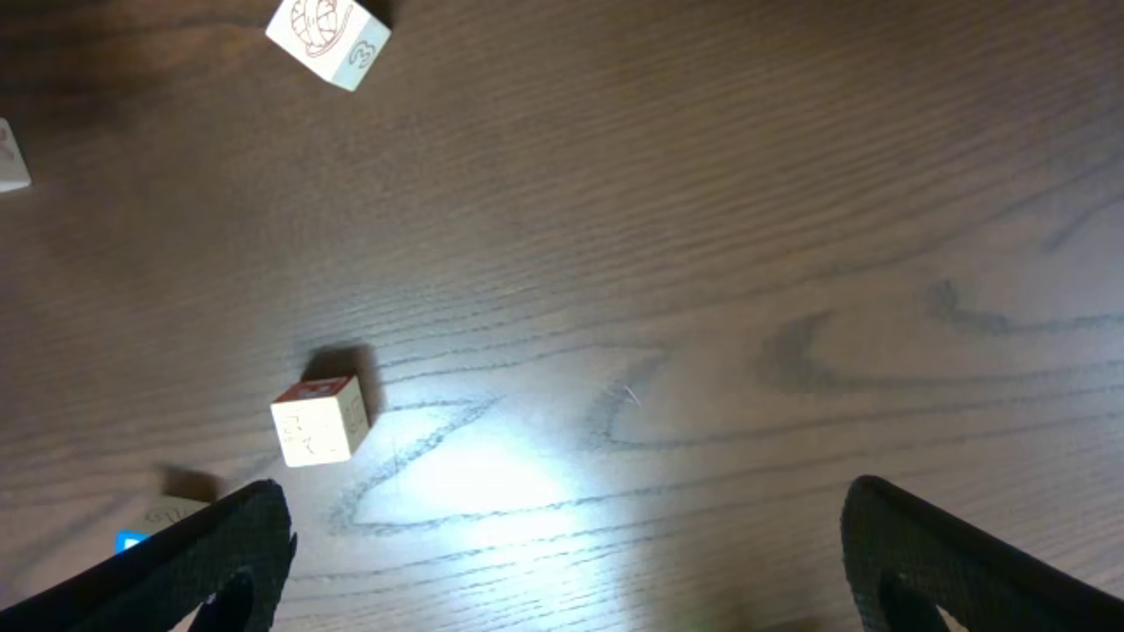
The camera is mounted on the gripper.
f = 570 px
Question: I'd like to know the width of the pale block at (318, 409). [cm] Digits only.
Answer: 3.9

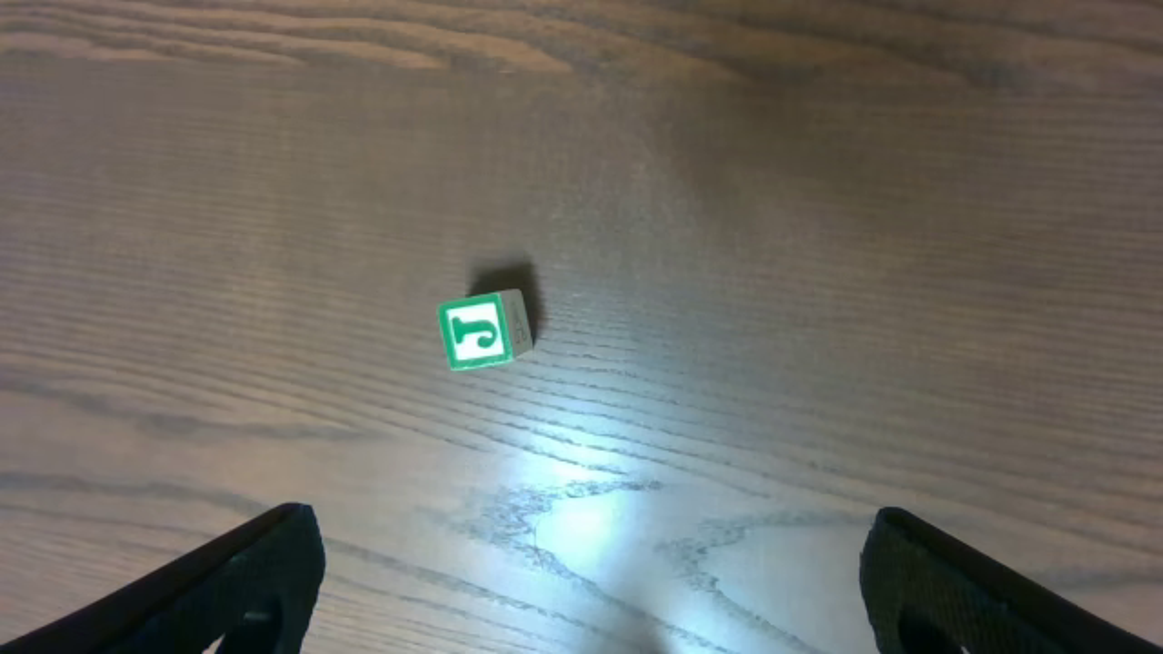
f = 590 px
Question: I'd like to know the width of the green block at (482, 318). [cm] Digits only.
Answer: 3.7

